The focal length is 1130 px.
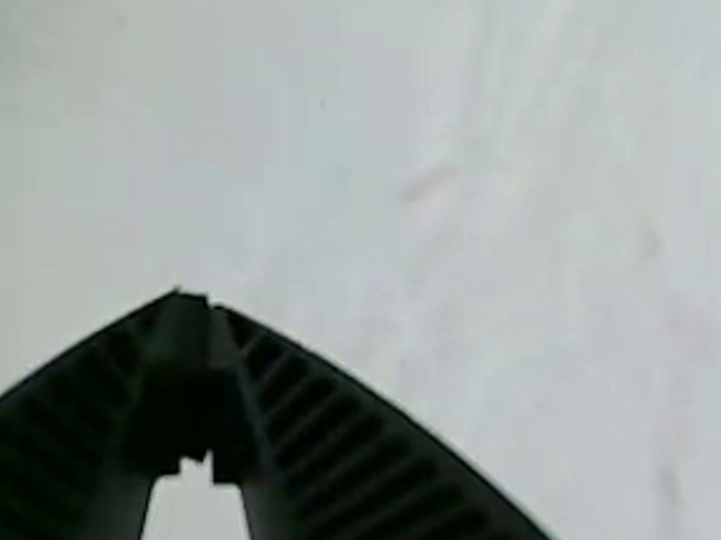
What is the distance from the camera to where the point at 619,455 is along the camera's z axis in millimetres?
231

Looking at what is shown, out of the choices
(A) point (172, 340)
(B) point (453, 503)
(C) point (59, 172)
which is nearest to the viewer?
(B) point (453, 503)

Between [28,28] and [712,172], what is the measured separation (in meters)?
0.141

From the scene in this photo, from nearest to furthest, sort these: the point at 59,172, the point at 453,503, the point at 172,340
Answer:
the point at 453,503 < the point at 172,340 < the point at 59,172

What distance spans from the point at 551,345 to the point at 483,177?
36mm

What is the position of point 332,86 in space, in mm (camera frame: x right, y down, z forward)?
(-5, -37, 229)

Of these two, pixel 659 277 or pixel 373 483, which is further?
pixel 659 277

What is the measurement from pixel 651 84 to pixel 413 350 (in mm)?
71

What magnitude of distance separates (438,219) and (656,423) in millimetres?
58

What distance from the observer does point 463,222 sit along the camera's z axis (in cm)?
23.0

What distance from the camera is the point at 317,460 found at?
0.348 feet

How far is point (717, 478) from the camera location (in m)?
0.232

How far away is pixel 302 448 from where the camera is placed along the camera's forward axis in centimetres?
10.8

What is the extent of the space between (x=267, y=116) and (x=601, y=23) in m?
0.070

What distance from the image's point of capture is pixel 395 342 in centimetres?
23.0

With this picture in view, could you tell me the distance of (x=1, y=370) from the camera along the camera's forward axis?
22.9 centimetres

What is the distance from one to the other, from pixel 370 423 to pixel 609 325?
0.129 meters

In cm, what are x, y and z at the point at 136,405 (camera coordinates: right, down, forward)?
(-2.2, 1.3, 11.3)

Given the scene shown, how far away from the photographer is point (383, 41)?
0.229 meters

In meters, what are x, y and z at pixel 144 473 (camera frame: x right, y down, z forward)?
(-0.022, 0.021, 0.116)

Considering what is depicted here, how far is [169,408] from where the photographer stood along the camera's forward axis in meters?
0.120

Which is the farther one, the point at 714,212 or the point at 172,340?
the point at 714,212
